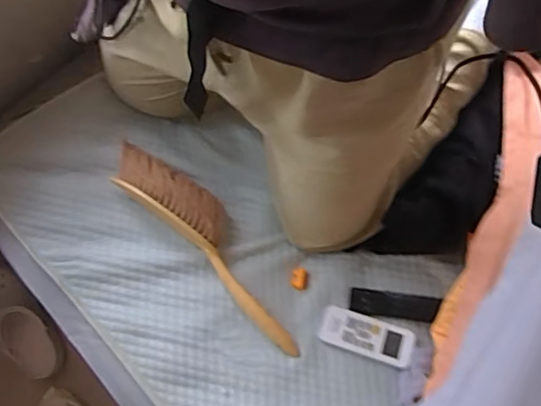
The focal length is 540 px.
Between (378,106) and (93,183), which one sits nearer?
(378,106)

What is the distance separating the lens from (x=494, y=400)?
1.697 ft

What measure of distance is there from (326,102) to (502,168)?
37.9 cm

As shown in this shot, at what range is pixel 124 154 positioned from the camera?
82.0 cm

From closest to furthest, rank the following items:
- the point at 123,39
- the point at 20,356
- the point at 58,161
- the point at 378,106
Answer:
the point at 378,106, the point at 123,39, the point at 58,161, the point at 20,356

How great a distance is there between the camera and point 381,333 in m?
0.762

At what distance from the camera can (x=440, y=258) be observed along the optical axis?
799mm

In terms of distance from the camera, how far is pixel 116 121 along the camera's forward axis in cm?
86.1

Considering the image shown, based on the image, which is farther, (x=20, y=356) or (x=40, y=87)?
(x=20, y=356)

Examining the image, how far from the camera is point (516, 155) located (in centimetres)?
74.5

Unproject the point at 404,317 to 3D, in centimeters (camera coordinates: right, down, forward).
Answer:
(19.2, 16.4, 77.6)

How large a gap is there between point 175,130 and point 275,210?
0.205 m

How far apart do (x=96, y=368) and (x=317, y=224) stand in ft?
1.195

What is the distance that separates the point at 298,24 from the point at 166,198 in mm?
426

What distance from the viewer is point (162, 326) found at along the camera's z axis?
0.758 m

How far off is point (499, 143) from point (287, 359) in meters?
0.428

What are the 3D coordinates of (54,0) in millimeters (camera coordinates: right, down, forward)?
(-321, -300, 804)

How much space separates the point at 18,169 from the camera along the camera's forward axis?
2.717ft

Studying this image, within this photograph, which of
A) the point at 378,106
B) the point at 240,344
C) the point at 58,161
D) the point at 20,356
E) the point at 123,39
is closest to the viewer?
the point at 378,106

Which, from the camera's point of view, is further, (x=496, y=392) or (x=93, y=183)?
(x=93, y=183)

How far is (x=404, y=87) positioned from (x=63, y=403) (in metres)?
0.902

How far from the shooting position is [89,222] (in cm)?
80.8

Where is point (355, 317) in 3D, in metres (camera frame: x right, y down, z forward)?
(0.121, 0.163, 0.772)
